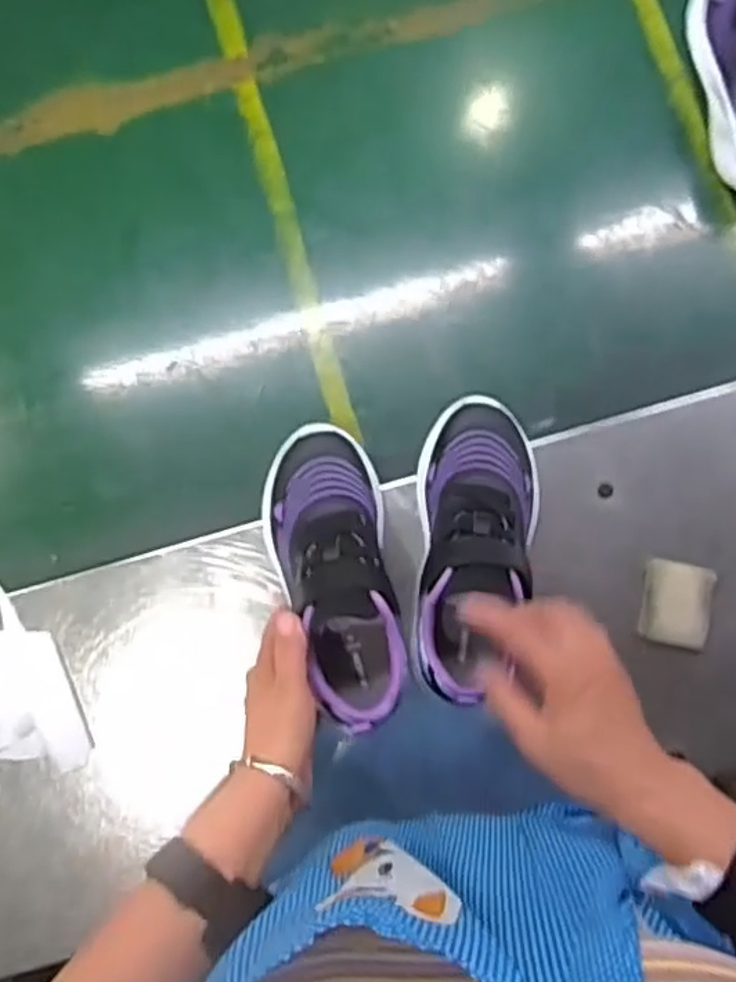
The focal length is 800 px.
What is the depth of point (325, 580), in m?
0.513
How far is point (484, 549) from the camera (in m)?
0.509
